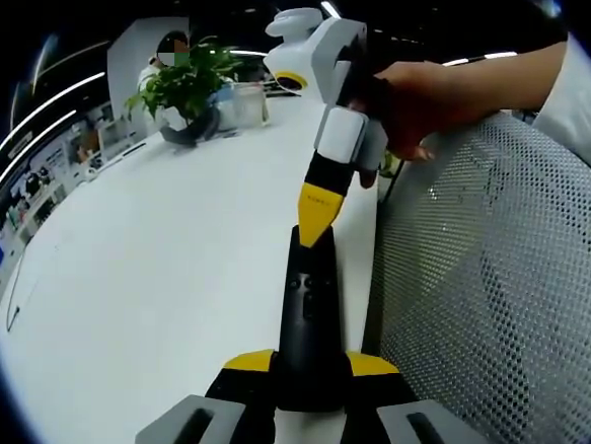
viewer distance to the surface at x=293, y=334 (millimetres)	105
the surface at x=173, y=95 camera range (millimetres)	464
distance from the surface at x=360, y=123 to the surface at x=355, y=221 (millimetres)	124
